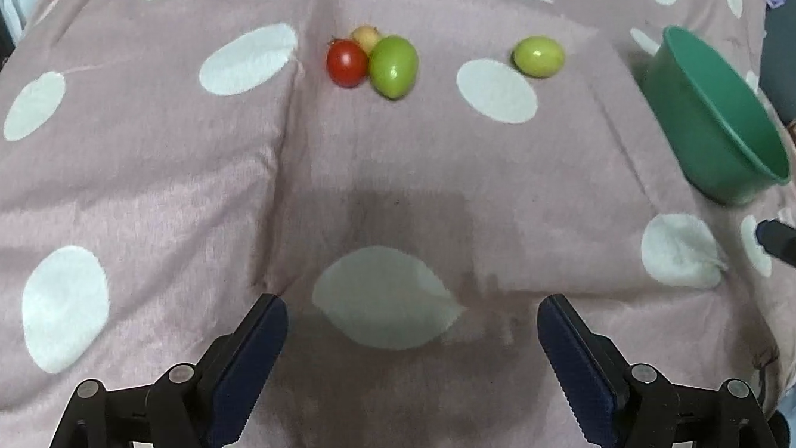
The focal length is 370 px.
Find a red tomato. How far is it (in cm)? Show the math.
Position in the image: (347, 62)
Edge pixels: (325, 63), (368, 63)
Size in pixels = 368 - 325 = 43 px
Actual size ≈ 2.7 cm
Depth = focal length · actual size / size in pixels = 370 · 2.7 / 43 = 23.2 cm
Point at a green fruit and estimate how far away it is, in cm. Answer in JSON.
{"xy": [394, 67], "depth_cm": 22.0}
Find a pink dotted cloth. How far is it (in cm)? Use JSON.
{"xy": [120, 161], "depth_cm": 16.6}
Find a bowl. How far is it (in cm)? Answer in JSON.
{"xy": [716, 125], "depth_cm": 21.8}
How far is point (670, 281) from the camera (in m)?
0.190
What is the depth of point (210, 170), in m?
0.160
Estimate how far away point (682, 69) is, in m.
0.235
